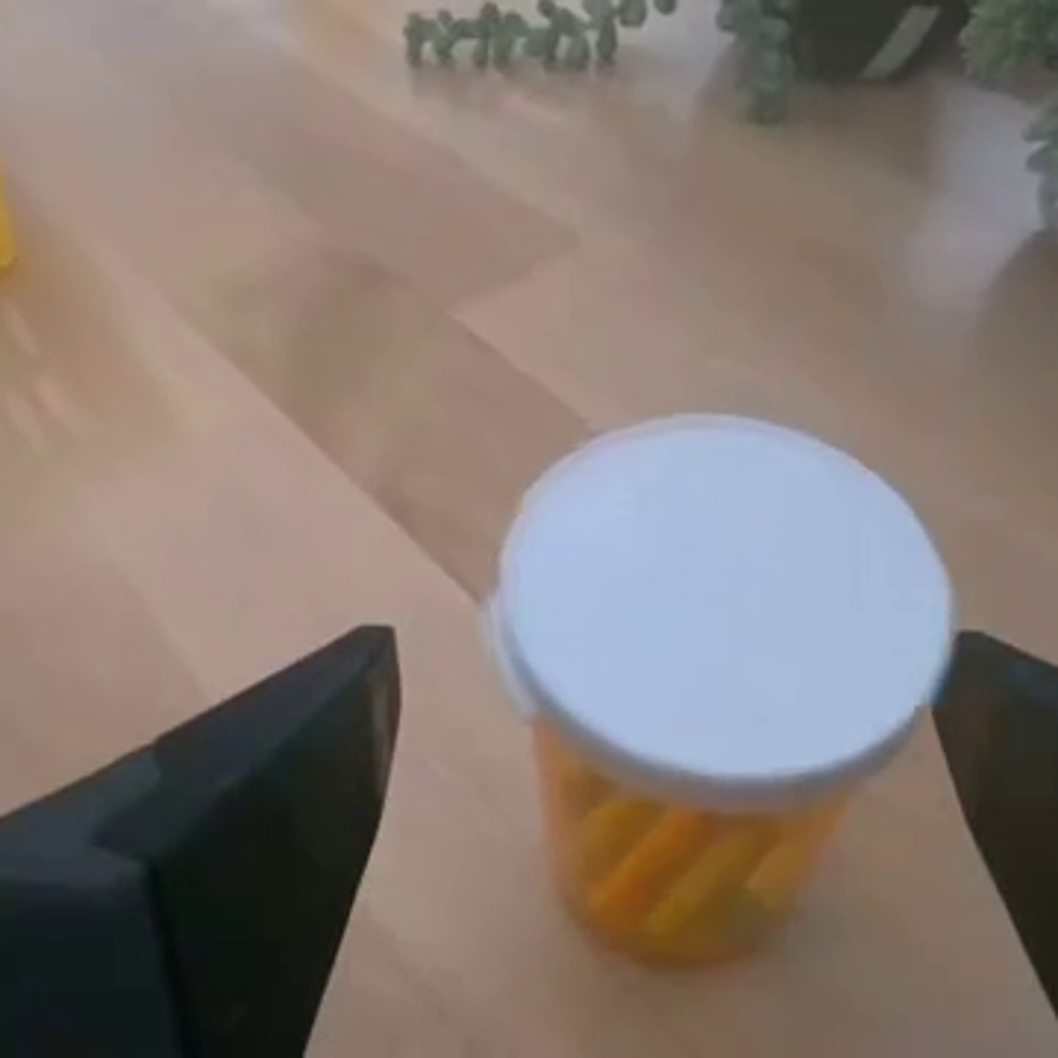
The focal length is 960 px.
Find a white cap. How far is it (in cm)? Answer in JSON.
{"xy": [718, 615], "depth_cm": 9.3}
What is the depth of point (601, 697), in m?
0.087
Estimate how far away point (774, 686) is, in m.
0.088
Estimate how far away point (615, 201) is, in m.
0.272
